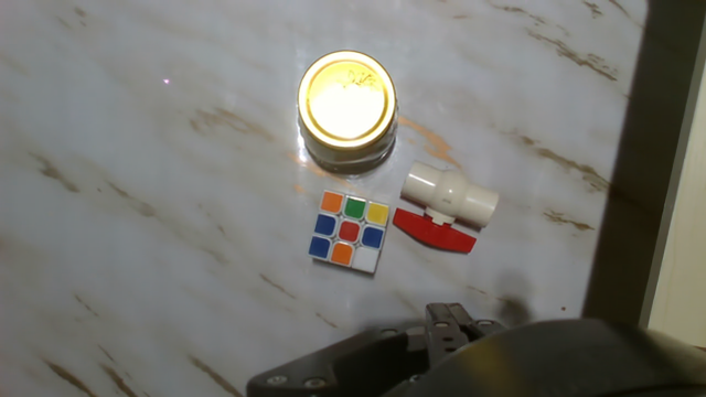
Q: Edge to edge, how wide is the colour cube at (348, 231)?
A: 5.4 cm
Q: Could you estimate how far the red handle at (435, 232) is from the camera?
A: 42.6 cm
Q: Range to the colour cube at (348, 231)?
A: 38.6 cm
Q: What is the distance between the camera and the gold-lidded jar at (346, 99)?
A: 35.8 cm
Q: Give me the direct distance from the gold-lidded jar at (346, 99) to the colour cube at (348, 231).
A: 10.0 cm
